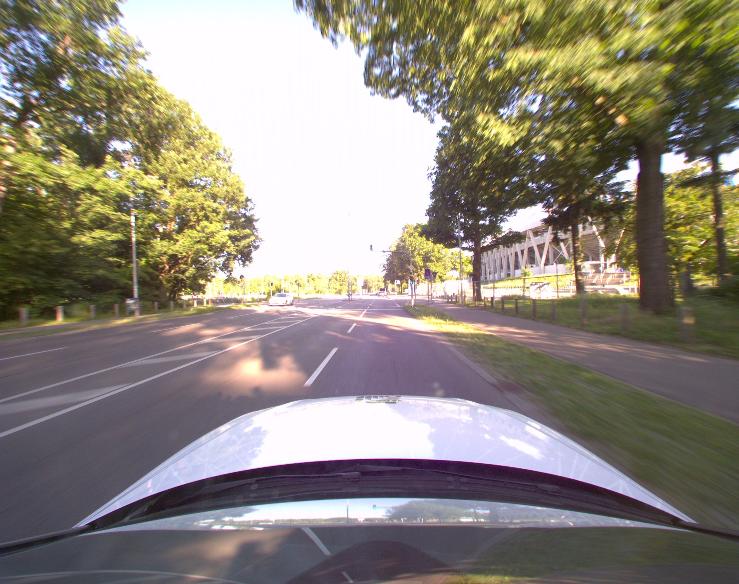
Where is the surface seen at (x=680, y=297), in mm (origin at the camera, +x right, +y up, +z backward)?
(11405, -266, -10322)

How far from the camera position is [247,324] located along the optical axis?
1320cm

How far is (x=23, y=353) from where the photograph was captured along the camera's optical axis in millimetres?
6954

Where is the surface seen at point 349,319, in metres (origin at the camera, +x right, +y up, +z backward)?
(-1.36, -1.57, -15.20)

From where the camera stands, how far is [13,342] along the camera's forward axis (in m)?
8.35

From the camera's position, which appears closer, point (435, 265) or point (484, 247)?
point (484, 247)

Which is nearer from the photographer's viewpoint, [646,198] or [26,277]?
[646,198]

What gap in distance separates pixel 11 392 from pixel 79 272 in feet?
59.1

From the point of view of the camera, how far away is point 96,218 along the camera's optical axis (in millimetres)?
19955

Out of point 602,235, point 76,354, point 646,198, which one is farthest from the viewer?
point 602,235

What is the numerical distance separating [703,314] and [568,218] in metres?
20.4

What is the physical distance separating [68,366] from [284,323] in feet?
26.6

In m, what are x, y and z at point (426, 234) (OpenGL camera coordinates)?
(5.87, 6.18, -31.18)

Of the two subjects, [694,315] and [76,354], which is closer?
[76,354]

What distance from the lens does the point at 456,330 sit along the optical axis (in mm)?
10269

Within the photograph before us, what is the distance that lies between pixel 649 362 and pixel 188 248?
2924 centimetres

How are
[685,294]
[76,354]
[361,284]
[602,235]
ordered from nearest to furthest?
[76,354]
[685,294]
[602,235]
[361,284]

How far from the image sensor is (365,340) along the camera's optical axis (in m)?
8.72

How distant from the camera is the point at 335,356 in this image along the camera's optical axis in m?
6.58

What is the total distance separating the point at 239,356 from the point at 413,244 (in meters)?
68.3

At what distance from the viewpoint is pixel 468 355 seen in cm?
650

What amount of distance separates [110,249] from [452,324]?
2560 cm

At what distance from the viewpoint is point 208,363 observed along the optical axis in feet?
19.3
